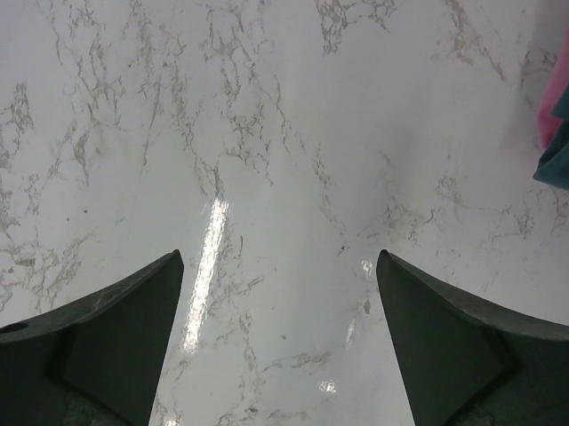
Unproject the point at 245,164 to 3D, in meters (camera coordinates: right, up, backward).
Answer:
(-0.034, 0.045, -0.317)

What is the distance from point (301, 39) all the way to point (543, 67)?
0.194 m

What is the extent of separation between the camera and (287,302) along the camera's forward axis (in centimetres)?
31.8

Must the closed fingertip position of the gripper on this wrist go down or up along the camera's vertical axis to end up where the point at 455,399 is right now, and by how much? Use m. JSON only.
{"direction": "down", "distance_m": 0.025}

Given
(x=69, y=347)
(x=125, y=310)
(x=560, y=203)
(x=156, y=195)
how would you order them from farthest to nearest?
1. (x=156, y=195)
2. (x=560, y=203)
3. (x=125, y=310)
4. (x=69, y=347)

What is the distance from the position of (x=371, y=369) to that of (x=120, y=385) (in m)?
0.263

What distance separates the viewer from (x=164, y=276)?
12.7 cm

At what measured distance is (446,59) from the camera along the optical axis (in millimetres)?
282

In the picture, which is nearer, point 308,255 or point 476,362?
point 476,362

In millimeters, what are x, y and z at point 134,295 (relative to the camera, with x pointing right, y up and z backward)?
(-44, -24, -102)

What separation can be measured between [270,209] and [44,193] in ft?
0.793

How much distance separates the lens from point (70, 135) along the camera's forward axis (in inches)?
13.71

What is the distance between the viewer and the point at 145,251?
0.340 meters

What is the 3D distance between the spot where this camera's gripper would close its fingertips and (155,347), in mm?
58

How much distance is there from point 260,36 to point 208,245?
195 millimetres

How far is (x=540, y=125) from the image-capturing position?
24.7cm

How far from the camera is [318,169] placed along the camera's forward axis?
1.003 feet

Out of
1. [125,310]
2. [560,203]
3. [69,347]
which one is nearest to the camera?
[69,347]

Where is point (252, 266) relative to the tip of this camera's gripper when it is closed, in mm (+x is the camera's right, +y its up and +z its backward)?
(-26, -28, -173)

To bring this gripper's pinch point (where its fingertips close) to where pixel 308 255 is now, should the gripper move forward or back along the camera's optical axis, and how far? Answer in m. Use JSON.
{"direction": "forward", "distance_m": 0.163}

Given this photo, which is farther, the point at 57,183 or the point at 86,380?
the point at 57,183

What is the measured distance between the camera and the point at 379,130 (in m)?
0.295

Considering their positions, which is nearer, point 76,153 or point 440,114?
point 440,114

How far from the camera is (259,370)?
32.7cm

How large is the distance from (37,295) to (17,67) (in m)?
0.238

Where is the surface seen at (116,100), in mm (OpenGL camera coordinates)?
(-162, 111, -337)

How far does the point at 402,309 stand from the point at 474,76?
243mm
